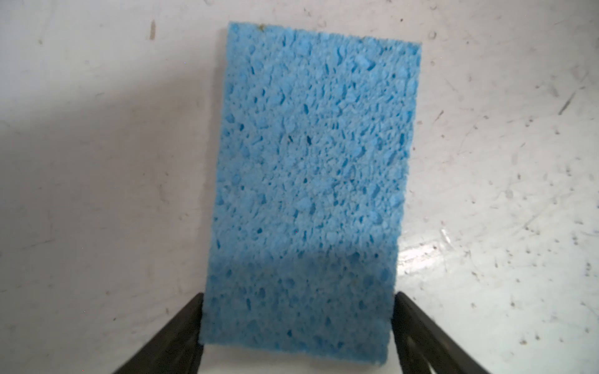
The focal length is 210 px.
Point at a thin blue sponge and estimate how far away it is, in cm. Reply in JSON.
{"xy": [311, 181], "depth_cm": 8.1}
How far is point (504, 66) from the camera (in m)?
0.093
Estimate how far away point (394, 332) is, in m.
0.090
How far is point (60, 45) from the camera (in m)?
0.094
